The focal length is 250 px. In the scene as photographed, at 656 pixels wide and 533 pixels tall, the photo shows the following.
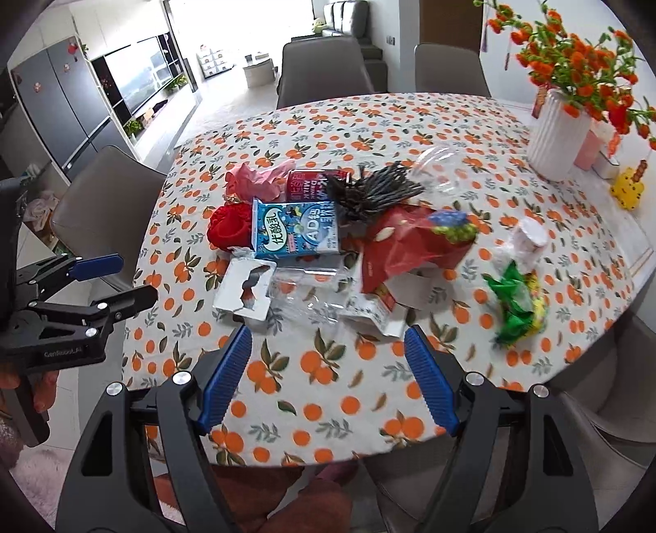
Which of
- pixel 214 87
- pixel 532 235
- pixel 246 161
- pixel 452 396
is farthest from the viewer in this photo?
pixel 214 87

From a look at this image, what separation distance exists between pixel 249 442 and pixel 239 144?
0.604 meters

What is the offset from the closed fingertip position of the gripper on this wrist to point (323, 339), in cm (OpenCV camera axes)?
(-0.6, 5.1, 15.4)

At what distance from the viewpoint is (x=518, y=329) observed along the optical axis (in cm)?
20.9

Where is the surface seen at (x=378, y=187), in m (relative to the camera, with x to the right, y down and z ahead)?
(0.068, -0.102, 0.322)

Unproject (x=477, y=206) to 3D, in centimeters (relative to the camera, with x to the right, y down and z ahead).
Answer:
(25.0, -9.6, 36.2)

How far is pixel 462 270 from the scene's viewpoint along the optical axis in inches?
12.06

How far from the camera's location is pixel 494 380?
0.743ft

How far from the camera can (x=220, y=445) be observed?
0.729 ft

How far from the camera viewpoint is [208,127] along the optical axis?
231.9cm

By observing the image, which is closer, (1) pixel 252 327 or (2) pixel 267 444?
(2) pixel 267 444

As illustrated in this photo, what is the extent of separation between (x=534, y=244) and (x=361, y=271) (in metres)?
0.234

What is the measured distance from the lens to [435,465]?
0.377m

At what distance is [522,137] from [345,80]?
2.838 feet

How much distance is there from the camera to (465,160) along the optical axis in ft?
1.400

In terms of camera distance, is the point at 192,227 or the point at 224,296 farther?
the point at 192,227

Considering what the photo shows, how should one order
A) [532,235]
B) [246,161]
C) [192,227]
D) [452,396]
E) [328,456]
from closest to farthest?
1. [452,396]
2. [328,456]
3. [532,235]
4. [192,227]
5. [246,161]

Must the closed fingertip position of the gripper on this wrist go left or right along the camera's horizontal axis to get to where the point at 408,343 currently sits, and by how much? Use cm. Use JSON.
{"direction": "right", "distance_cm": 3.9}

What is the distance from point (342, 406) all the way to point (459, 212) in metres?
0.239

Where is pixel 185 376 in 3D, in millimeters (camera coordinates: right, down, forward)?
(-53, 42, 76)

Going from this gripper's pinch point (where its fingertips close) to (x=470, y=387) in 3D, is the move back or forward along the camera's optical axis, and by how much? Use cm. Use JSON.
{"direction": "back", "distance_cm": 5.7}

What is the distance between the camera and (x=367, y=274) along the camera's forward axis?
26.2 centimetres

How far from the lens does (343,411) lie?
0.238 metres

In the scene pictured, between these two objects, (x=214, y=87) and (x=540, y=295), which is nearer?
(x=540, y=295)

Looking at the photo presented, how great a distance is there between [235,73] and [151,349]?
18.033 feet

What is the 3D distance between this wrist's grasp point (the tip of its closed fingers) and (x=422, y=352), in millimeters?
50

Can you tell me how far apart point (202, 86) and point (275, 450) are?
5743 millimetres
